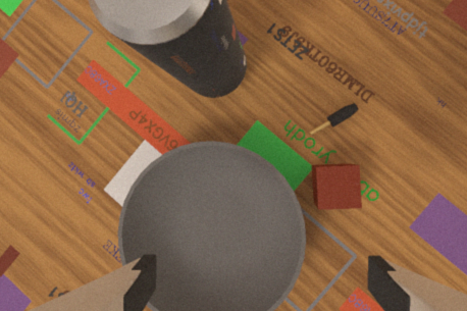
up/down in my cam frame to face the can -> up
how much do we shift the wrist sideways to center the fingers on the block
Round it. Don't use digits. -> five centimetres right
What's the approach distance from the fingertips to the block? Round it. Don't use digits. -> seven centimetres
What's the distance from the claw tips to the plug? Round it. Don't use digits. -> thirteen centimetres
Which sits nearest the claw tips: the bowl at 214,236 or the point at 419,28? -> the bowl
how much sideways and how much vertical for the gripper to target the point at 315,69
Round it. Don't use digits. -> five centimetres right; eleven centimetres up
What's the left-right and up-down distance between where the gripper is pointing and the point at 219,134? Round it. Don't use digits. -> three centimetres left; six centimetres up
